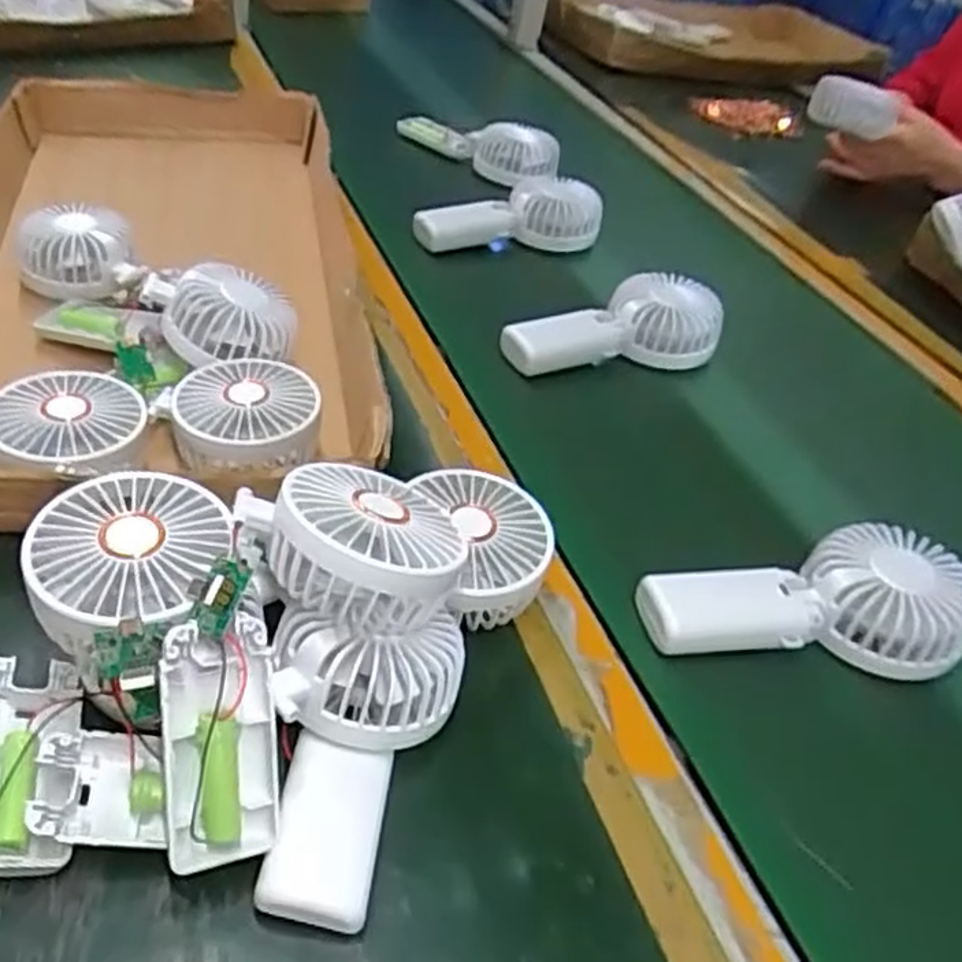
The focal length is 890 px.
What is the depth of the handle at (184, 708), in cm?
34.5
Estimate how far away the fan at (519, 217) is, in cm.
82.3
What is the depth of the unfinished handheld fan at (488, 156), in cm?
97.6
